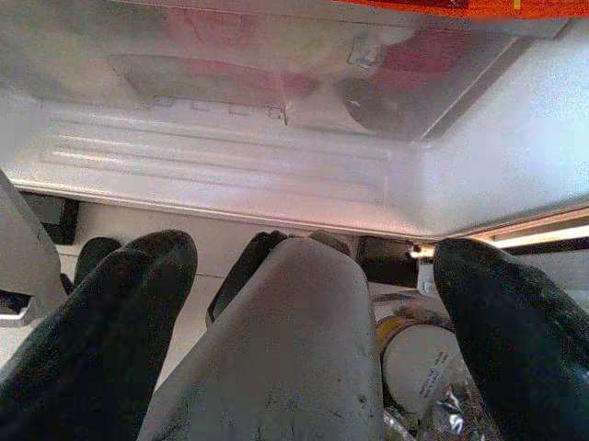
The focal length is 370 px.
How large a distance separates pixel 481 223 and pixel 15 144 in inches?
21.50

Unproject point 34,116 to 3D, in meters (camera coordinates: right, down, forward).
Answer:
(-0.323, -0.125, 0.462)

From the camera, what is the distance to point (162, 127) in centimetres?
45.5

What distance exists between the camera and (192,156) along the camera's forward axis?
18.08 inches

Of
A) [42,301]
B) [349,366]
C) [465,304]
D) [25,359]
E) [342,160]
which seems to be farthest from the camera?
[342,160]

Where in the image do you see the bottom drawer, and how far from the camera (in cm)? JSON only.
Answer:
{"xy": [277, 83], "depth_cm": 41.3}

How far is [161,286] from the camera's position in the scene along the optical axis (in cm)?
7.9

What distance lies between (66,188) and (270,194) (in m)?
0.28

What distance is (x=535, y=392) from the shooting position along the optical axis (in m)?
0.06

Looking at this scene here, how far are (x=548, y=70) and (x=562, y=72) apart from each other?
14 millimetres

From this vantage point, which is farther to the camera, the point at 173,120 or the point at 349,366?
the point at 173,120

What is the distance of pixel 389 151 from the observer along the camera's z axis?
1.433 ft

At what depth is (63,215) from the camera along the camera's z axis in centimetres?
52.8

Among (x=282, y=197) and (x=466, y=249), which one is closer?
(x=466, y=249)

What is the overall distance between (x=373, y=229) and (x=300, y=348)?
375 mm

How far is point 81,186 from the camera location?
1.621ft

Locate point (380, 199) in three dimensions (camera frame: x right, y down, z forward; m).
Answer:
(0.104, -0.020, 0.451)

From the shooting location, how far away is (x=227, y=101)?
0.45 meters
